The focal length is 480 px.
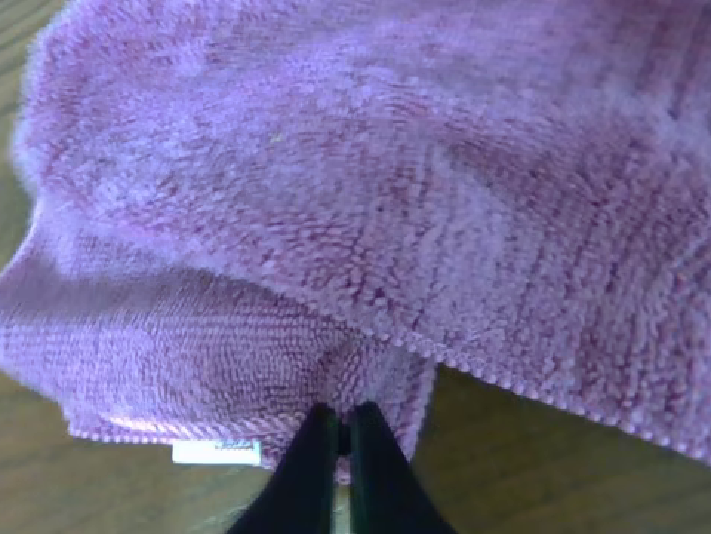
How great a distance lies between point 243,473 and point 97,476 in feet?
0.137

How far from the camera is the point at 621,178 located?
0.100 metres

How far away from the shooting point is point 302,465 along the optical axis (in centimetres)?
7.2

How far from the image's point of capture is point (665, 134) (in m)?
0.100

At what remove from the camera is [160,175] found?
123mm

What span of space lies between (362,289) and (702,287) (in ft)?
0.216

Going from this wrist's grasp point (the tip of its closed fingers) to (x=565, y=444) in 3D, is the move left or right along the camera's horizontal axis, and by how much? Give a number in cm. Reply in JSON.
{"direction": "right", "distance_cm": 4.6}

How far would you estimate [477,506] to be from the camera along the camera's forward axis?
0.332 feet

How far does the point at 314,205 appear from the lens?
0.362ft

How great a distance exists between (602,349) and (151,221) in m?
0.106

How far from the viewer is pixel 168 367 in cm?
11.2

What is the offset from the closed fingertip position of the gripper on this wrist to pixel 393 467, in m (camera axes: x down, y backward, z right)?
(-0.005, 0.024, 0.009)

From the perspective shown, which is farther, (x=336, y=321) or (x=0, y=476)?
(x=0, y=476)

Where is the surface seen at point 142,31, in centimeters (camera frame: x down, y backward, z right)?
(-6.8, -13.7, -6.2)

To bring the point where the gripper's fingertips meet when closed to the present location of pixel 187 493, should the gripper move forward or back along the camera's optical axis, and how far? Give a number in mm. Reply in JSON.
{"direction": "forward", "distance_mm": 21}

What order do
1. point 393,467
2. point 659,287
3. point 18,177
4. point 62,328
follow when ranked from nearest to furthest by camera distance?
point 393,467
point 659,287
point 62,328
point 18,177

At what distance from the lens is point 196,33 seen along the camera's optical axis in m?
0.134

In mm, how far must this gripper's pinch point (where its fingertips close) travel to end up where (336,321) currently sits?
25

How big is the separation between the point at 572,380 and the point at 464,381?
0.071ft

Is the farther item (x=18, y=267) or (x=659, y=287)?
(x=18, y=267)

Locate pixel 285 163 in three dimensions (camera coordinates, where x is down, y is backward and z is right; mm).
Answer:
(-25, -116, -17)

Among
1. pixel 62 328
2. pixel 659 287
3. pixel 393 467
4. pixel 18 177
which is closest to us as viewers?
pixel 393 467

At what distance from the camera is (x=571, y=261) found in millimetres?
100

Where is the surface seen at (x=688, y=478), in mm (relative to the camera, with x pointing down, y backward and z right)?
(40, -93, 63)

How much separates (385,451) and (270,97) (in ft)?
0.299

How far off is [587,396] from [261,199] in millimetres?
81

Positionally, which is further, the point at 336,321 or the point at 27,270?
the point at 27,270
